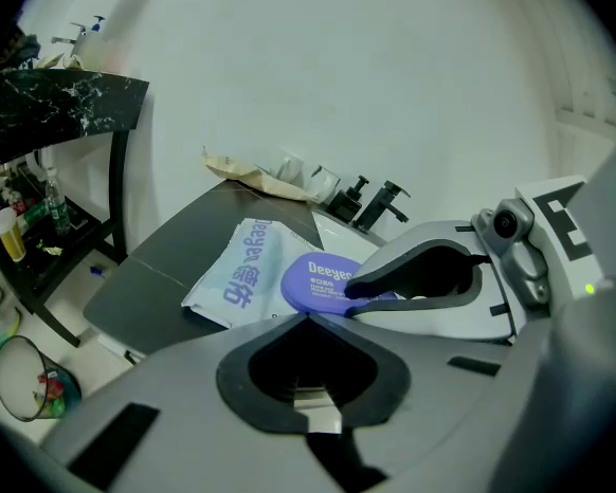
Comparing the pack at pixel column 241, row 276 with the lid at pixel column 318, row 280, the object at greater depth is the lid.
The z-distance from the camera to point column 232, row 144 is 36 cm.
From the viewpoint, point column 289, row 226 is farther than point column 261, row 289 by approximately 14 cm.
